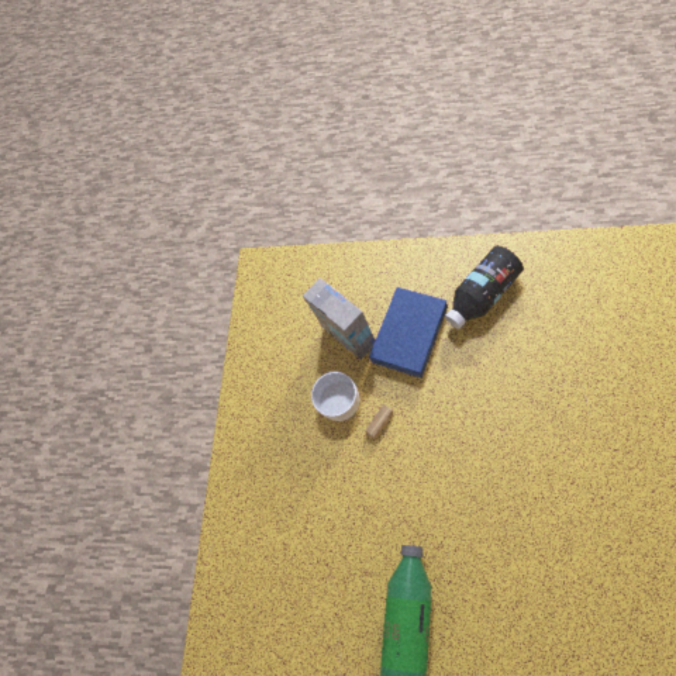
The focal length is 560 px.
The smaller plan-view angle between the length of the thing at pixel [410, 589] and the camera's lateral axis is 83 degrees.
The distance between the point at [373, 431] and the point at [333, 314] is 187 mm.
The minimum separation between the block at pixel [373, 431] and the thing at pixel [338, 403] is 31 mm.
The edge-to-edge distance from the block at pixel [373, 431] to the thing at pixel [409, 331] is 61 mm.
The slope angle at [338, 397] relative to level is 0 degrees.
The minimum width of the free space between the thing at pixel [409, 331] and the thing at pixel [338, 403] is 45 mm.
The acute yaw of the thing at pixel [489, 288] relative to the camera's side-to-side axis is 46 degrees.
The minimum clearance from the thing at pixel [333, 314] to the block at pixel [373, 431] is 88 mm.
